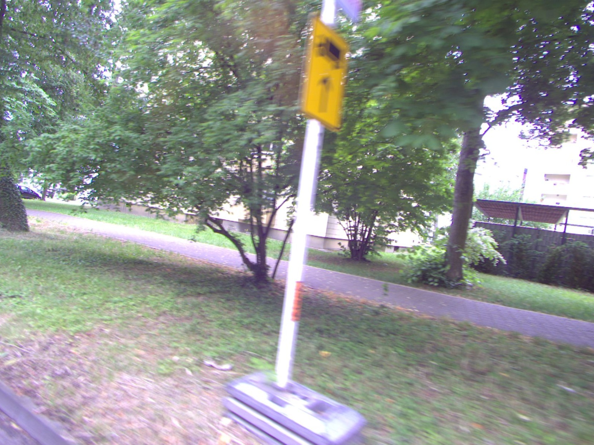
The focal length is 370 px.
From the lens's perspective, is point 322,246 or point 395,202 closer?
point 395,202

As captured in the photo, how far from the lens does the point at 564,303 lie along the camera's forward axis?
942 centimetres

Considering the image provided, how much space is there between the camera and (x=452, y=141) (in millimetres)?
3114

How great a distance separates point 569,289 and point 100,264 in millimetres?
14842

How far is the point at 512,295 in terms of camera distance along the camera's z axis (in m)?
9.71

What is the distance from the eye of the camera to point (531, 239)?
47.1 feet

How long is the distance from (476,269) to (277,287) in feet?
36.2

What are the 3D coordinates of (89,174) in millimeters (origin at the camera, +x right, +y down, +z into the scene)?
(-3525, -787, 6217)

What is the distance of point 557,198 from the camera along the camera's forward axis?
167 ft

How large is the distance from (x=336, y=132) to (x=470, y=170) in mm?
8438

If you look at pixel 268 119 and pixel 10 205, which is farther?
pixel 10 205

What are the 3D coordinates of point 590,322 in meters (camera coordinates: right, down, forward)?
(6.00, 1.97, 7.50)

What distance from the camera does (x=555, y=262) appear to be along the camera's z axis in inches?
537

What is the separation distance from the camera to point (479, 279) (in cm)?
1274

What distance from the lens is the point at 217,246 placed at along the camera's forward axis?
12.9 meters

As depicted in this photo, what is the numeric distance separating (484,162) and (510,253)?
27.6 feet

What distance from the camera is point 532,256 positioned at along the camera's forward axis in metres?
14.3

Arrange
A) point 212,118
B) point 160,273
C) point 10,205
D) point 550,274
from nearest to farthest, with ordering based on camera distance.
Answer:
1. point 212,118
2. point 160,273
3. point 10,205
4. point 550,274

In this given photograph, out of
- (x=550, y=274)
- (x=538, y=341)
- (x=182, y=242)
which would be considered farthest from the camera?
(x=550, y=274)

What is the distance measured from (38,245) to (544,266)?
1601cm

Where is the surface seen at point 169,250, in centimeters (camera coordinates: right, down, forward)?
(-360, 76, 1031)

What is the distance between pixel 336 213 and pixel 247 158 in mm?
2230

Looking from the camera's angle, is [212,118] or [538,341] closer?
[212,118]
